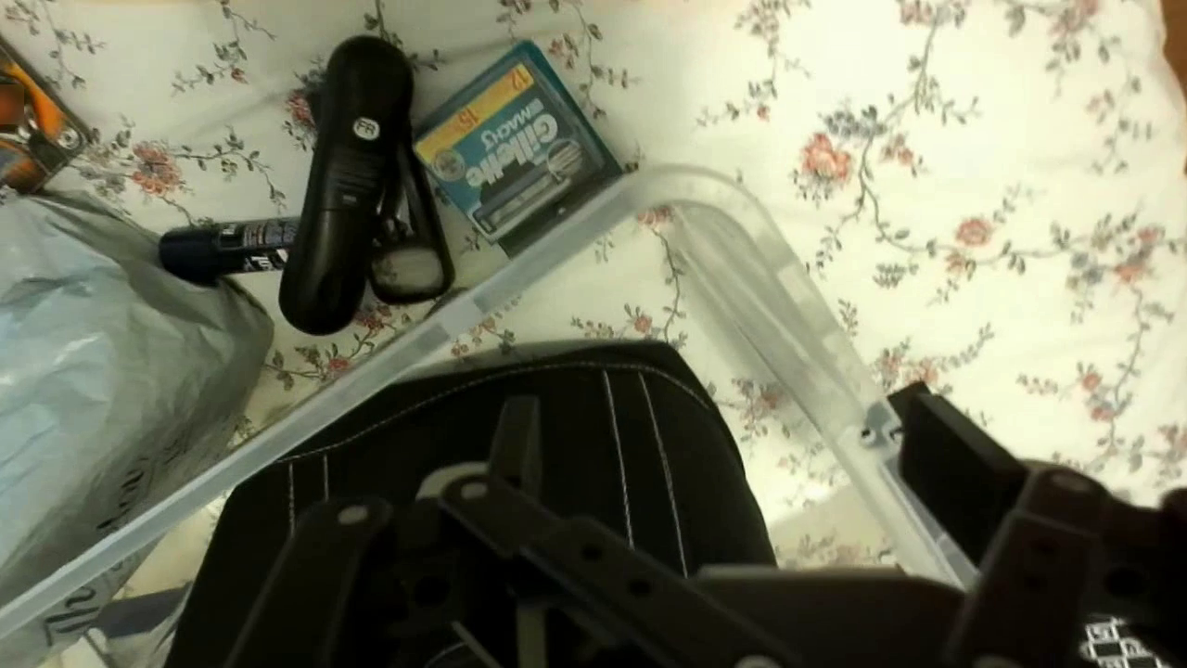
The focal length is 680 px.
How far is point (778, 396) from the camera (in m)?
0.53
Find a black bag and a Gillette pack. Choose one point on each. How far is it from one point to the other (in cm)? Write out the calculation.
Black bag: pixel (641, 457), depth ≈ 41.1 cm
Gillette pack: pixel (513, 154), depth ≈ 42.8 cm
Difference across the image ≈ 20.4 cm
Depth difference = 42.8 − 41.1 = 1.7 cm
Total distance = √(difference across the image² + depth difference²) = √(20.4² + 1.7²) = 20.5 cm
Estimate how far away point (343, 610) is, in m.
0.09
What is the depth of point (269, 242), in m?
0.46
